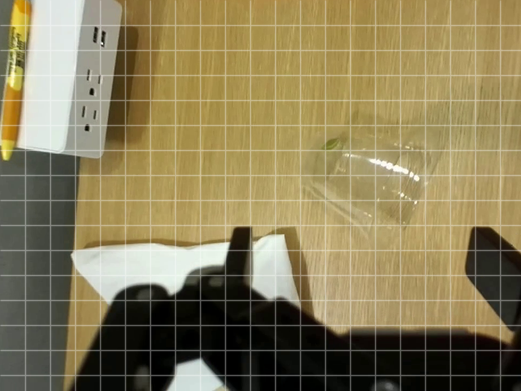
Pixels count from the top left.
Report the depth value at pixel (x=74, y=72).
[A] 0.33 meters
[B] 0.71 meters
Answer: [A]
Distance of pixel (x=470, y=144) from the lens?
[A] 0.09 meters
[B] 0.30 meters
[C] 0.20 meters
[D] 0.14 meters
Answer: [B]
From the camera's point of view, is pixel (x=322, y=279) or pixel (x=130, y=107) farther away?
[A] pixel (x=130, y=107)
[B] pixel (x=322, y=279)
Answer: [A]
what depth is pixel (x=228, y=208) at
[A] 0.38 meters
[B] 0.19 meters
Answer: [A]
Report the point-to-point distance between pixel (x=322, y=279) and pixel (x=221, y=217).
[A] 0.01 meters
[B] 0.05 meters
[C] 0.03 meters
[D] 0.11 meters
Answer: [D]
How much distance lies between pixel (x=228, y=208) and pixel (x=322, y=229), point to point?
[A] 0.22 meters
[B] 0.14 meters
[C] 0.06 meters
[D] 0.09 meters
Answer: [D]
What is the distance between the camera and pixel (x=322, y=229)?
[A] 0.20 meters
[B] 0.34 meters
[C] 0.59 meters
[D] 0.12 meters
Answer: [B]
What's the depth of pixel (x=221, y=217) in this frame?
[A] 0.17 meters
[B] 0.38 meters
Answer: [B]
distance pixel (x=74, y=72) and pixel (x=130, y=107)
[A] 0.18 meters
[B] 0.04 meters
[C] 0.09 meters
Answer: [C]
